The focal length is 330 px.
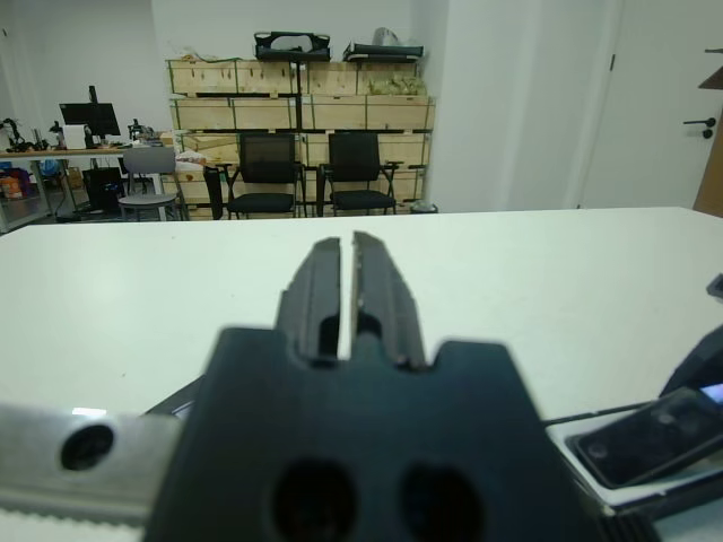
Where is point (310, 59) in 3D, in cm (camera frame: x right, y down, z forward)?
(-23.2, -157.1, 244.8)

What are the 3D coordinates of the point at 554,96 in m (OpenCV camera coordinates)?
(1.465, -1.216, 2.283)

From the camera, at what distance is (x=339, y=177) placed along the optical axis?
2489 millimetres

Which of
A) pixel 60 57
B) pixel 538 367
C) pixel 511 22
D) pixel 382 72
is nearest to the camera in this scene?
pixel 538 367

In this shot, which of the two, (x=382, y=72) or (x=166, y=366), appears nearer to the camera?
(x=166, y=366)

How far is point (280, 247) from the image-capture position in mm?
496

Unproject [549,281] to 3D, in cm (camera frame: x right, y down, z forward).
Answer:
(23.8, 1.0, 38.1)

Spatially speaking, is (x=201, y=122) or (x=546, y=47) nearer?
(x=546, y=47)

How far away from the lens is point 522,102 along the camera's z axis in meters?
2.315

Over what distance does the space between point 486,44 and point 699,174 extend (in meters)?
1.458

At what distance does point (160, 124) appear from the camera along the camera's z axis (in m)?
3.680

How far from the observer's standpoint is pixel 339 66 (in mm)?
2515

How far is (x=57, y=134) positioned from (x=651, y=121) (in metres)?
4.652

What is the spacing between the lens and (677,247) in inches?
19.05

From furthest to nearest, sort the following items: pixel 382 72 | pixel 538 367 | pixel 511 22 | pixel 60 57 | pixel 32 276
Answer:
pixel 60 57 > pixel 382 72 > pixel 511 22 > pixel 32 276 > pixel 538 367

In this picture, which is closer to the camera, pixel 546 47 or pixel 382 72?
pixel 546 47

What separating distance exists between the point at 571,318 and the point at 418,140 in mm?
2596

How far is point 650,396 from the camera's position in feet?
0.709

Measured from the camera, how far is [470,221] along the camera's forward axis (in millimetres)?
619

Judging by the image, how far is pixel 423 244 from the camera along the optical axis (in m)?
0.503

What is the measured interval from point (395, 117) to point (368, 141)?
0.320 meters

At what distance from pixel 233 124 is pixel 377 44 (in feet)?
4.320

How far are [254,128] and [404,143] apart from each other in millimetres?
1180
